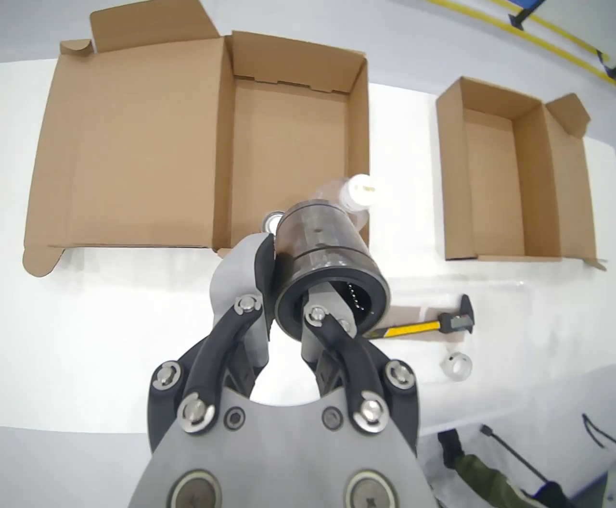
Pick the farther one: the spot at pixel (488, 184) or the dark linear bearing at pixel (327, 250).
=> The spot at pixel (488, 184)
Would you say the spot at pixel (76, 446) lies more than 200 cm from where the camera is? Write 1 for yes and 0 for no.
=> 0
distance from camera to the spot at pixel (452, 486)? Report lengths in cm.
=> 115.8 cm
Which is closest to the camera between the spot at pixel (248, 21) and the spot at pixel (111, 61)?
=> The spot at pixel (111, 61)
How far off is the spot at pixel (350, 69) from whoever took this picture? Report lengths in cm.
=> 35.6 cm
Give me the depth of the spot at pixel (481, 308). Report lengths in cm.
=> 42.9 cm
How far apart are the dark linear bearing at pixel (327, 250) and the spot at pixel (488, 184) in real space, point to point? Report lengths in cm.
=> 52.7 cm
